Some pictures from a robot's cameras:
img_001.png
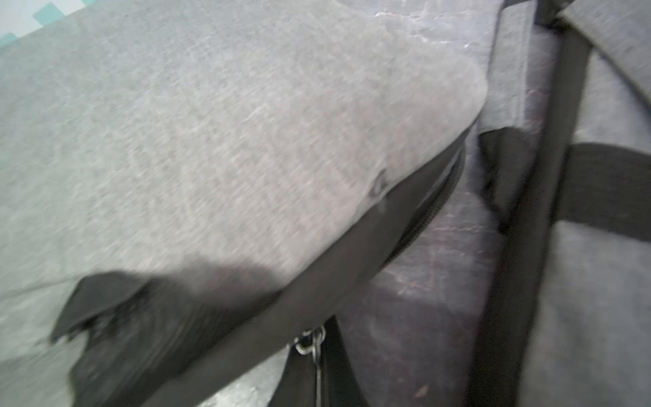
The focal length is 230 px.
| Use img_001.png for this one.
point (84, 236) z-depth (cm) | 7 |
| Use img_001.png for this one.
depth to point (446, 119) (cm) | 9 |
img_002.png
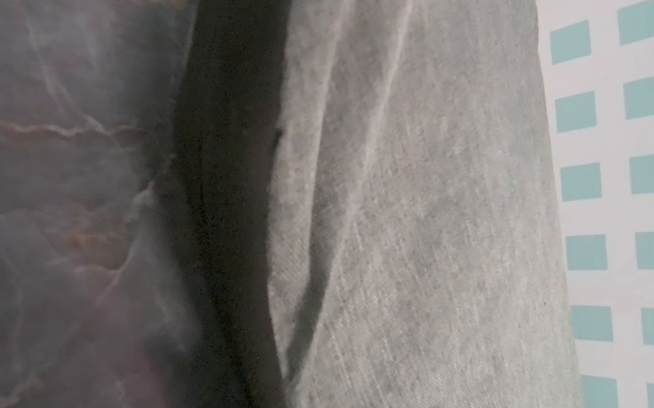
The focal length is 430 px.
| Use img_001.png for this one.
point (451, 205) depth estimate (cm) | 11 |
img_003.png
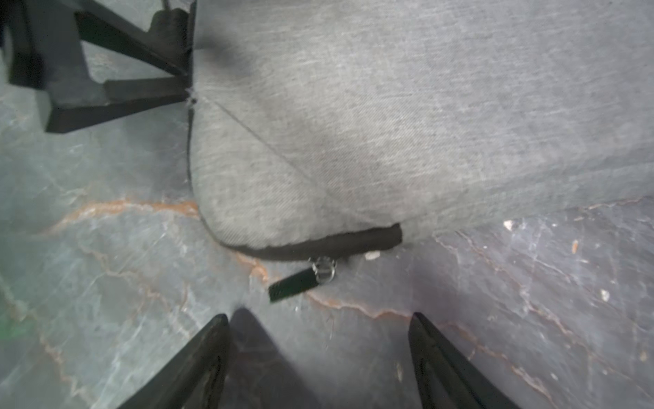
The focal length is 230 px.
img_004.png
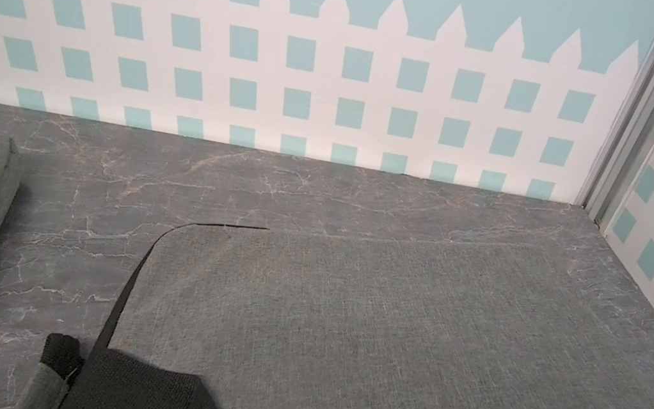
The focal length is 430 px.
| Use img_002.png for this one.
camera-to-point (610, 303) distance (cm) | 41 |
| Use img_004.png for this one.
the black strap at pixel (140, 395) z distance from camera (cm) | 20 |
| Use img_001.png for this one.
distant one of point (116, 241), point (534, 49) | point (534, 49) |
